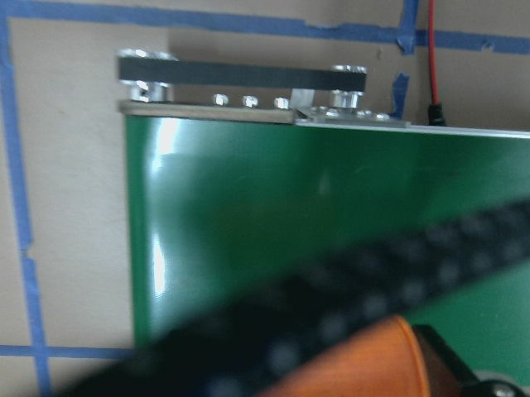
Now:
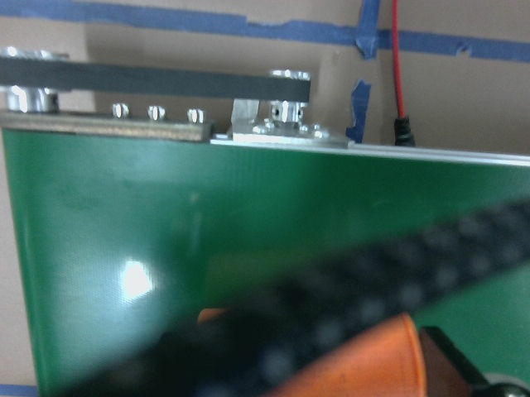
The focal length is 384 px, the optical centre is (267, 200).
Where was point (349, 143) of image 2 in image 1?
[407, 124]
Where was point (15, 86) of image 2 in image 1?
[139, 80]
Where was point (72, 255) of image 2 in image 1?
[178, 218]
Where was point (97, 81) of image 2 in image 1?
[204, 76]
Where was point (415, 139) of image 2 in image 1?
[446, 121]
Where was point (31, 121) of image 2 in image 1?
[155, 108]
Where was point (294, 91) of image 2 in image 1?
[353, 82]
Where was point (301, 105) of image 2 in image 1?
[358, 94]
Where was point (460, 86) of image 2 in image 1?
[485, 77]
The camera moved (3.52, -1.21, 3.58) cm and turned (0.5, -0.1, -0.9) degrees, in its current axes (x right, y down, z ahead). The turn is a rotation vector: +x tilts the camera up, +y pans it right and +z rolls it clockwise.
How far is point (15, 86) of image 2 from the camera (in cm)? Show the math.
In image 1: (139, 80)
Lens distortion: small
With the camera's turn undone = (139, 80) rotated by (-0.5, 0.1, 0.9) degrees = (142, 82)
Disparity in x = 142 - 15 = 127 px
Pixels from centre = 142 - 267 = -125 px
Depth = (focal length · move right - pixels from centre · move ahead) / disparity = (384 · 3.52 - (-125) · 3.58) / 127 = (1351.68 - (-447.5)) / 127 = 1799.18 / 127 = 14.2 cm
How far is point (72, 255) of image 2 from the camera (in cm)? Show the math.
In image 1: (178, 218)
Lens distortion: small
With the camera's turn undone = (178, 218) rotated by (-0.5, 0.1, 0.9) degrees = (178, 220)
Disparity in x = 178 - 72 = 106 px
Pixels from centre = 178 - 267 = -89 px
Depth = (focal length · move right - pixels from centre · move ahead) / disparity = (384 · 3.52 - (-89) · 3.58) / 106 = (1351.68 - (-318.62)) / 106 = 1670.3 / 106 = 15.8 cm
